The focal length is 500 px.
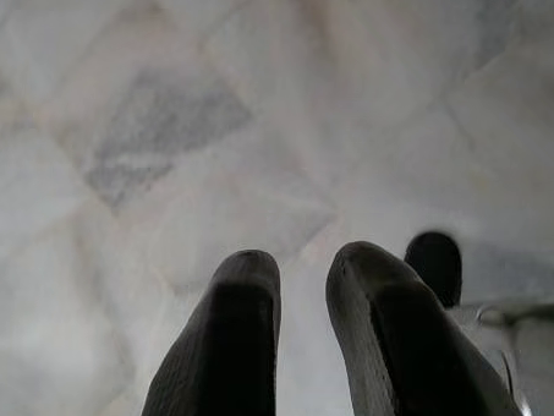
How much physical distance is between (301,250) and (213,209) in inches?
5.38

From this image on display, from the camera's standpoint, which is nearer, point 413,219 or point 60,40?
point 413,219

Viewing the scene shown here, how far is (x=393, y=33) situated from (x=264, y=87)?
0.185 m

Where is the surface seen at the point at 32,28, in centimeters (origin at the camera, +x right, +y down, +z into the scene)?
(-38.8, -28.4, 80.1)

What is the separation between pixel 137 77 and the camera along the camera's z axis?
0.742m

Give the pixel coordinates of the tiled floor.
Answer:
(59,160)

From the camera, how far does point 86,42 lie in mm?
768

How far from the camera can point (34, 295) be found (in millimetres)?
749

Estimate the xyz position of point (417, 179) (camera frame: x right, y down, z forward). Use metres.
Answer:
(0.183, -0.037, 0.658)

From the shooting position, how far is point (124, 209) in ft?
2.398

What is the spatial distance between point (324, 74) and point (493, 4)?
0.762 ft

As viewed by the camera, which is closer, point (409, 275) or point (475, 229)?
point (409, 275)

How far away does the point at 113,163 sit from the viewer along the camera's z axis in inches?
29.12

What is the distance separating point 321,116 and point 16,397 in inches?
24.25

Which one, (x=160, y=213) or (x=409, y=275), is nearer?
(x=409, y=275)

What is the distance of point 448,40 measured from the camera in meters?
0.667

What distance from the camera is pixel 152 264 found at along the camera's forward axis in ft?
2.351

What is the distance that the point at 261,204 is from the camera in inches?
27.30
